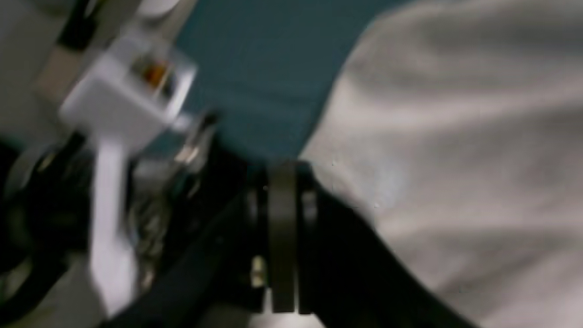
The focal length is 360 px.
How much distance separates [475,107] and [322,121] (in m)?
0.10

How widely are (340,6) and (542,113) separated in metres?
0.19

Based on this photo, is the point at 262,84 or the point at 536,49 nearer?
the point at 536,49

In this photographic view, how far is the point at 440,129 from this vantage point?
19.8 cm

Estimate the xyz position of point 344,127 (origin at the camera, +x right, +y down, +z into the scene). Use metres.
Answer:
(0.034, -0.023, 0.241)

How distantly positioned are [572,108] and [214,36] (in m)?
0.38

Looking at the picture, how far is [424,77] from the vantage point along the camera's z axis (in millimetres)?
217

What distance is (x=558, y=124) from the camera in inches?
6.48

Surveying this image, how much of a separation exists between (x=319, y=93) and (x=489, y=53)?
0.409 feet

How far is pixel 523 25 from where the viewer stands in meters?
0.20

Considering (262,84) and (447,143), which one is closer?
(447,143)

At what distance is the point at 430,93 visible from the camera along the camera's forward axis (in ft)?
0.69

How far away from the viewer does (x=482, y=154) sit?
0.18 meters

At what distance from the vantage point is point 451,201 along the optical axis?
0.588 ft

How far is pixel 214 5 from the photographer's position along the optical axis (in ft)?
1.58

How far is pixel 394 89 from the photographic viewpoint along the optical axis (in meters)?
0.23

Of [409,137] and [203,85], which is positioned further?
[203,85]

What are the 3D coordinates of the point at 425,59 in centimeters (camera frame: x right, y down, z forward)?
(8.0, -6.2, 22.3)

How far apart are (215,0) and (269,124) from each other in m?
0.26

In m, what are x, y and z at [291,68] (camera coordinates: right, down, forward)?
(0.000, -0.083, 0.327)

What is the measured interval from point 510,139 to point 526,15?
0.07 metres
